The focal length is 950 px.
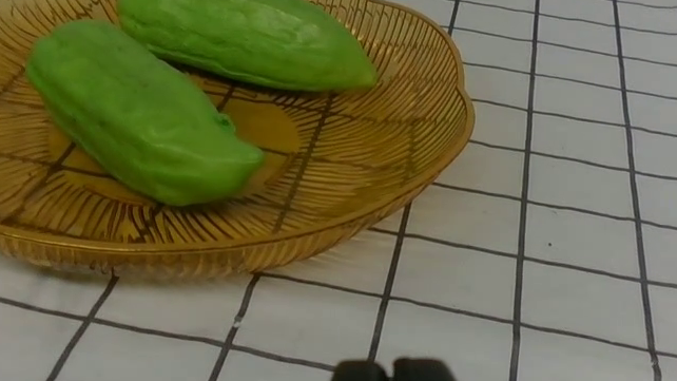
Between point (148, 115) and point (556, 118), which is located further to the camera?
point (556, 118)

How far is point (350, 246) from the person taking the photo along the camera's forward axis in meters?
0.380

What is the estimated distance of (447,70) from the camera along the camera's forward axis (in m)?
0.429

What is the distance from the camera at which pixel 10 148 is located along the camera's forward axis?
1.331 feet

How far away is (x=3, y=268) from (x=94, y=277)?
0.107 feet

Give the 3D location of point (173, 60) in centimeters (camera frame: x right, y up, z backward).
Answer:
(-7.8, 6.2, -45.6)

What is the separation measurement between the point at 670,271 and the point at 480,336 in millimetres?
94

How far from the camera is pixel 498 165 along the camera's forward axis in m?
0.440

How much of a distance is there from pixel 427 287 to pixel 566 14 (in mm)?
290

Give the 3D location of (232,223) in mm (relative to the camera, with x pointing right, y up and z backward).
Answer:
(-42, -13, -377)

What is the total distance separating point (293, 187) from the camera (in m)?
0.403

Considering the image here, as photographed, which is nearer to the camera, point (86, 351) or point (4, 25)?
point (86, 351)

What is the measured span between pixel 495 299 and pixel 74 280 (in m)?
0.156

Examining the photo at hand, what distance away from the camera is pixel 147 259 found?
12.72 inches

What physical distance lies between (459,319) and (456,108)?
0.099 m

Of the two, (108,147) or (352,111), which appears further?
(352,111)

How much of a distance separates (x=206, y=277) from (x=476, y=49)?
263mm

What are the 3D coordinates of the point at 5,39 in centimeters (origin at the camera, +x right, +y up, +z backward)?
(-15.7, 7.2, -45.8)

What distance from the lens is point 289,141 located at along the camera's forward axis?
16.94 inches

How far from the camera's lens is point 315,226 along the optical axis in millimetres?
329

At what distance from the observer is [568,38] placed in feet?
1.841
